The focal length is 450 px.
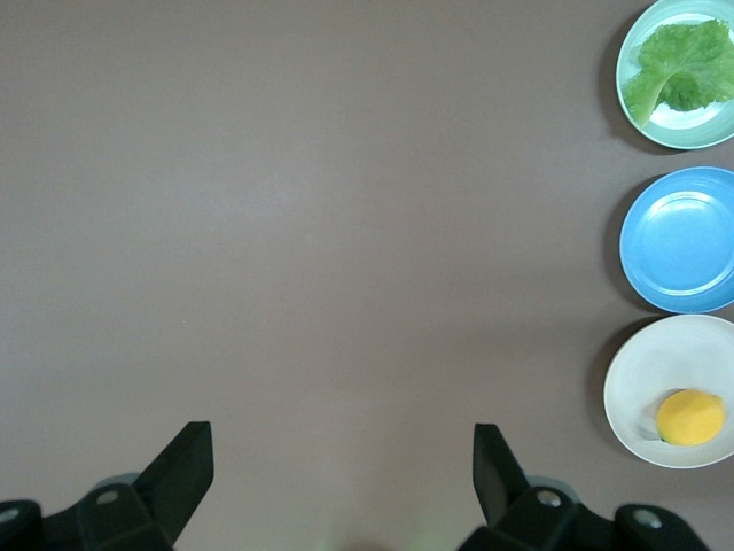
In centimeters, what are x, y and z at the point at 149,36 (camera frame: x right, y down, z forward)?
(-31.2, -34.5, 62.2)

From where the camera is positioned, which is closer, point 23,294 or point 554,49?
point 554,49

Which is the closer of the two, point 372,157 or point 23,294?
point 372,157

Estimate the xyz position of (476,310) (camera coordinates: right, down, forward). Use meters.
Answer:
(0.154, 0.044, 0.646)

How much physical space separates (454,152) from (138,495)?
0.58 meters

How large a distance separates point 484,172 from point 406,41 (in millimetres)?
208

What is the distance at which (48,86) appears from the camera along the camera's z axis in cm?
63.8

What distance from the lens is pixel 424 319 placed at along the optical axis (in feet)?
2.14

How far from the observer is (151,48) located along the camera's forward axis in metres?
0.62

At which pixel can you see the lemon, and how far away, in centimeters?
(689, 416), 60.6 centimeters

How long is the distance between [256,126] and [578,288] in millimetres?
514

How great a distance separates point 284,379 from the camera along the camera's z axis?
67.4 centimetres

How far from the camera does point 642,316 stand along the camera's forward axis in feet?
2.08

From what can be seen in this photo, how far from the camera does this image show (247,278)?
0.66 meters

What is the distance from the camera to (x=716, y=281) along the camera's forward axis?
613mm

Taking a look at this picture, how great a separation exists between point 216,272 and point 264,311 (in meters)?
0.09

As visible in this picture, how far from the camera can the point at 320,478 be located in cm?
69.1

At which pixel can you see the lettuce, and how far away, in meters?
[682,71], 0.577 meters

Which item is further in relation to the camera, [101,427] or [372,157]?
[101,427]
